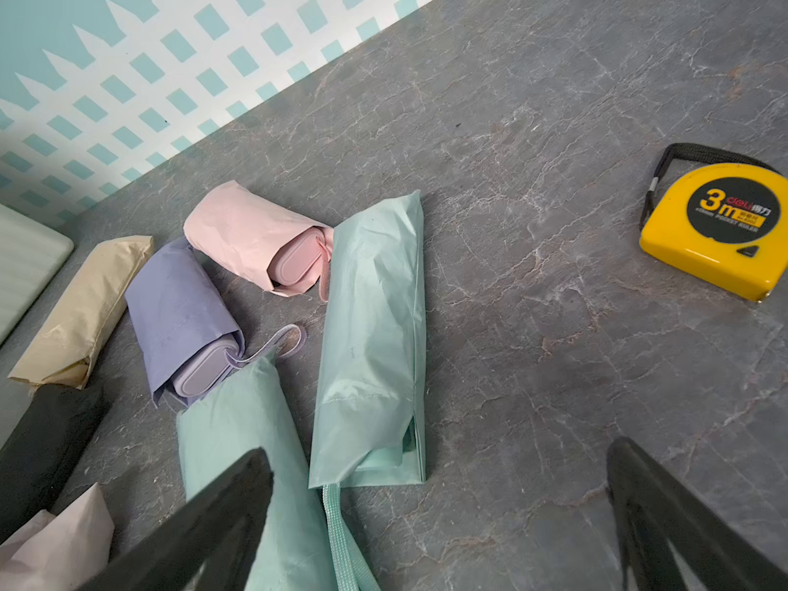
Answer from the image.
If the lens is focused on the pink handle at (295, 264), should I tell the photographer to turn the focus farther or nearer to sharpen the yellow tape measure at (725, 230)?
nearer
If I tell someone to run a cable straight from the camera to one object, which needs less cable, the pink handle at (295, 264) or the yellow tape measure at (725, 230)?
the yellow tape measure
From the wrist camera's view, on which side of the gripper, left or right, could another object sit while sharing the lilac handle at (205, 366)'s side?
left
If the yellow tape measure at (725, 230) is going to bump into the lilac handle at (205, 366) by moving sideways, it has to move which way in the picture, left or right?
left
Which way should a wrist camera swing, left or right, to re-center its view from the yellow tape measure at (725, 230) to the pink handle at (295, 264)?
left
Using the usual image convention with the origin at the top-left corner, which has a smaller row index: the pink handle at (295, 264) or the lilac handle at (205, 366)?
the pink handle
